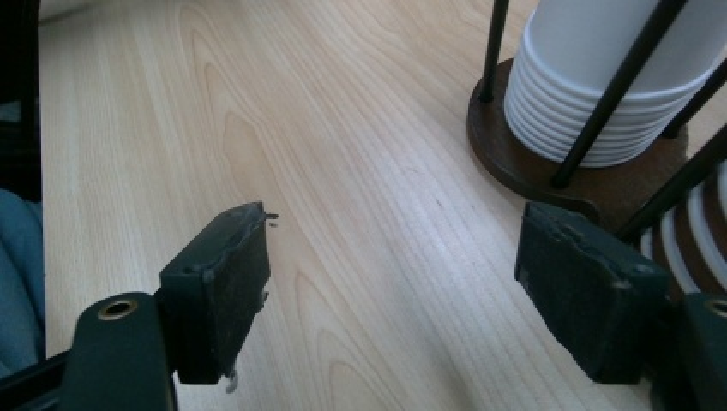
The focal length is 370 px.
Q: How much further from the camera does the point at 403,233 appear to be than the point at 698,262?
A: 7.5 centimeters
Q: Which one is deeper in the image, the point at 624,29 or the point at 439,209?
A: the point at 439,209
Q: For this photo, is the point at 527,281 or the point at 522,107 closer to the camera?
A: the point at 527,281
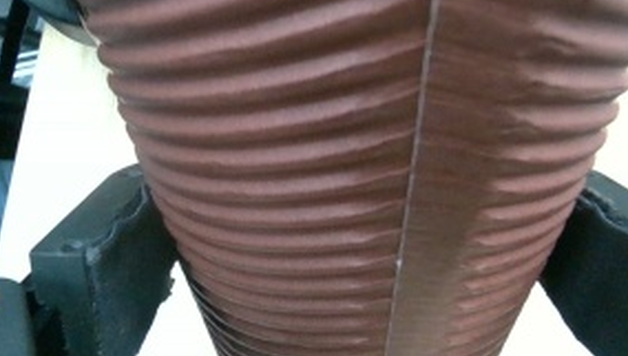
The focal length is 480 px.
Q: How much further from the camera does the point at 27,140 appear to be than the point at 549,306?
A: 6.7 centimeters
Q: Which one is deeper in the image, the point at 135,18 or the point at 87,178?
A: the point at 87,178
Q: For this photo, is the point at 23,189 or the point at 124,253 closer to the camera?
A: the point at 124,253
